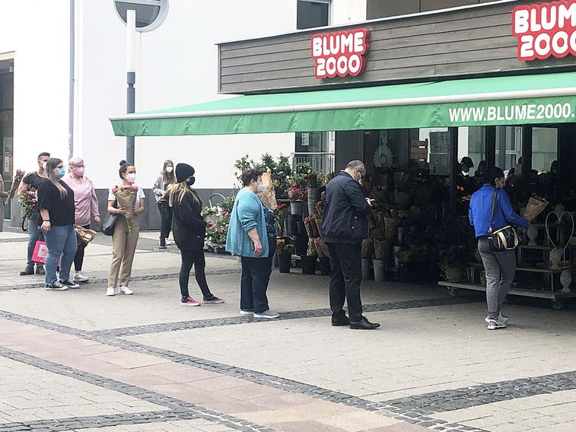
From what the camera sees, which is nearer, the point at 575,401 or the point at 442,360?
the point at 575,401

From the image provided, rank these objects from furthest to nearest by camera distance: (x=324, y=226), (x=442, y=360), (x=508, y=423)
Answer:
1. (x=324, y=226)
2. (x=442, y=360)
3. (x=508, y=423)

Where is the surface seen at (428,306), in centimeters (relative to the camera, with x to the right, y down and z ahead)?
(168, 108, 1176)

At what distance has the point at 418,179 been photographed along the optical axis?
1428 cm

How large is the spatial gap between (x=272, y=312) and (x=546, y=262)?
3.28 meters

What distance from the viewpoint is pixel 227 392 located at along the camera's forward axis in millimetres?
7434

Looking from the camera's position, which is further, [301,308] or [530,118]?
[301,308]

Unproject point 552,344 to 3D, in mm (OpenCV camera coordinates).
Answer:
(2495, 1215, 9284)

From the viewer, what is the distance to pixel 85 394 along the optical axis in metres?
7.32

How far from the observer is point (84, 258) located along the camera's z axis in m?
17.5

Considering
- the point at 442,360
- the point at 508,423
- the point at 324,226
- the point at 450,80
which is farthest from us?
the point at 450,80

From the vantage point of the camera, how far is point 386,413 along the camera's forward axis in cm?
676

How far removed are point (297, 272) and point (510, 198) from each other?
4.18 m

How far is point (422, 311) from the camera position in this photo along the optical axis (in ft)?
37.4

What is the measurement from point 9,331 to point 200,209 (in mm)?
2644

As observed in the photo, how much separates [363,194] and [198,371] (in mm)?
2769

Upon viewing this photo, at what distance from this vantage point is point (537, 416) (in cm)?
661

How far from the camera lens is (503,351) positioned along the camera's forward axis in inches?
353

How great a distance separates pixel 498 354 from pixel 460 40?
4681mm

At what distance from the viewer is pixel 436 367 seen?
825 centimetres

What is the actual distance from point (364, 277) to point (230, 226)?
4119 mm

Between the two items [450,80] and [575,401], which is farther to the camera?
[450,80]

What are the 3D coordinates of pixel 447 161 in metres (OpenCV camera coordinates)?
(2.33, -0.80, 14.45)
